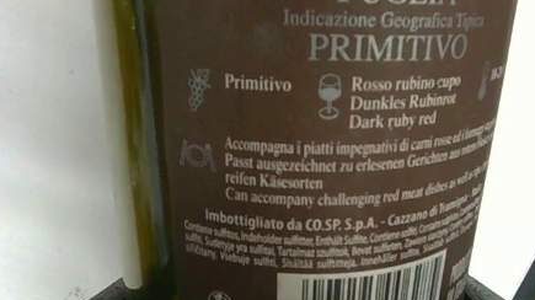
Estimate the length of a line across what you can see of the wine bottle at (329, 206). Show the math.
Real size ~ 5.8 cm
Edges: (121, 206), (479, 206)
Apparent size = 479 - 121 = 358 px
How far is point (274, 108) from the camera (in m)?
0.07
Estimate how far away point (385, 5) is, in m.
0.06
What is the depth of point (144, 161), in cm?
7.8
